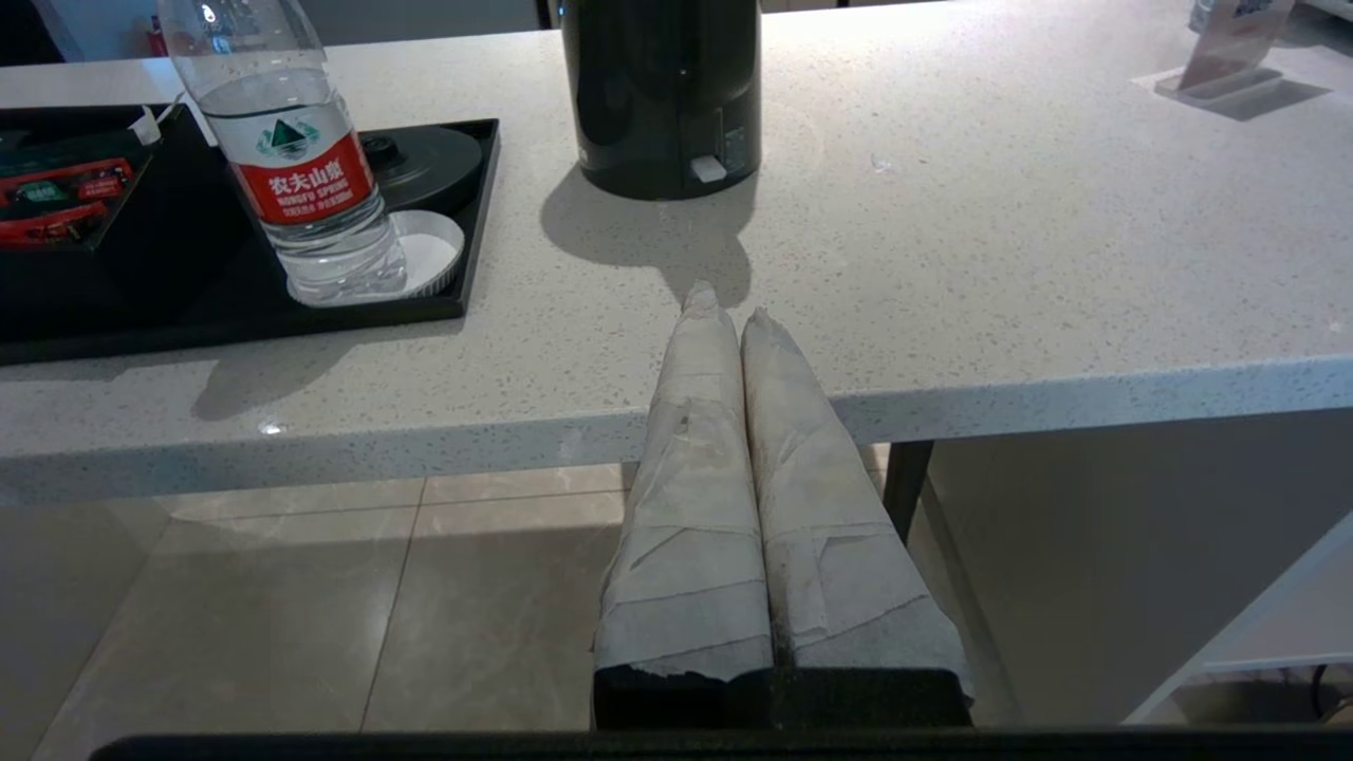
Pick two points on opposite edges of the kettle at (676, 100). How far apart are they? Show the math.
Actual size ~ 11.4 cm
Edges: (572, 100), (760, 100)
Size in pixels = 760 - 572 = 188 px
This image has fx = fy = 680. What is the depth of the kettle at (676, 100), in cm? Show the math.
Depth = focal length * actual size / size in pixels = 680 * 11.4 / 188 = 41.2 cm
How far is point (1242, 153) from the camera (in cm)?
41.3
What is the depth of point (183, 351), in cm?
35.6
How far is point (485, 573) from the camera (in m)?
1.231
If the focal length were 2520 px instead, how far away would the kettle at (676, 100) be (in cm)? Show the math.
Depth = focal length * actual size / size in pixels = 2520 * 11.4 / 188 = 152.8 cm
